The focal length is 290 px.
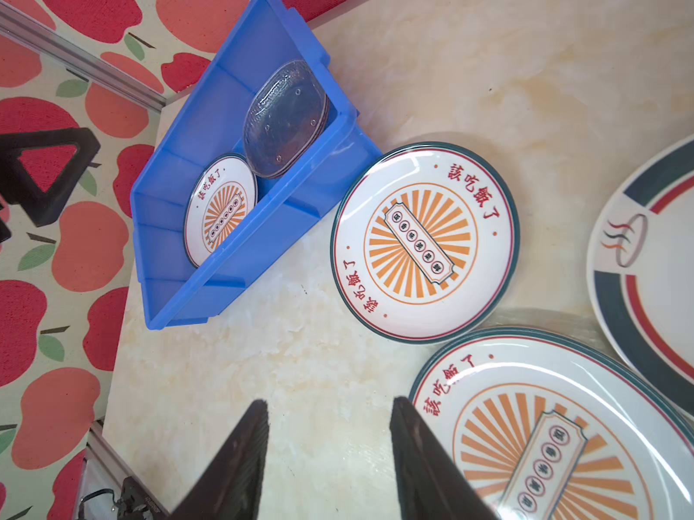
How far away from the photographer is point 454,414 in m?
0.256

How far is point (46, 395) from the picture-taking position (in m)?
0.572

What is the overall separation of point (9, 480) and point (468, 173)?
93.8 centimetres

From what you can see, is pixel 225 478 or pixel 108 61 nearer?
pixel 225 478

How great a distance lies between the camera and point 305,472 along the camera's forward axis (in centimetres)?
32.9

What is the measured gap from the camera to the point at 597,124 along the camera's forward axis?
0.232 meters

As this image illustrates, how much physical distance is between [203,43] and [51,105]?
34.8cm

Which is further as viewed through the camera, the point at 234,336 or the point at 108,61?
the point at 108,61

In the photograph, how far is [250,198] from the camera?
1.361 feet

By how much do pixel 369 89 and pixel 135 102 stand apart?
0.658 metres

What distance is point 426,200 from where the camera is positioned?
290mm

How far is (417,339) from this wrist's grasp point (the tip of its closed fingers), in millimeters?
185

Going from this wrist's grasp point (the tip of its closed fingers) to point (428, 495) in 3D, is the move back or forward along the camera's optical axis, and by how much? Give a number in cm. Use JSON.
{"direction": "back", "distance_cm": 3.0}

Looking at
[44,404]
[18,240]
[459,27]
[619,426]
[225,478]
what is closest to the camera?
[225,478]

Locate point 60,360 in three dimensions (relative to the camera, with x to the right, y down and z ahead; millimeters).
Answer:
(-611, 200, 587)

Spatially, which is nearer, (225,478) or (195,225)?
(225,478)

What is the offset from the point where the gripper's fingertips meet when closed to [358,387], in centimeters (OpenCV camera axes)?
(1.8, 7.7, 21.4)

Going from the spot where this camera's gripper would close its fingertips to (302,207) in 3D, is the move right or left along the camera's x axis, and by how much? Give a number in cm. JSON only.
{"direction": "left", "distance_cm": 4.3}

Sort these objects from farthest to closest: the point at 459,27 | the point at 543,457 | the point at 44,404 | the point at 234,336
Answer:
the point at 44,404, the point at 234,336, the point at 459,27, the point at 543,457

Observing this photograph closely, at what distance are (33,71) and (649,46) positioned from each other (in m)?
0.916

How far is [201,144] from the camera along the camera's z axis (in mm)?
438

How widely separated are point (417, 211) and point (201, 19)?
50.2 cm

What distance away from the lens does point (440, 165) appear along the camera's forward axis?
28.1 cm

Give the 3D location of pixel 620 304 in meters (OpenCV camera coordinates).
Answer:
(0.179, 0.027, 0.206)

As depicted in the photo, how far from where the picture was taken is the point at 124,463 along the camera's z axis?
53.8 cm

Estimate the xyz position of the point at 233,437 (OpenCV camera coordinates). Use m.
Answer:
(-0.029, 0.042, 0.074)

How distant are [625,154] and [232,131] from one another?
461 millimetres
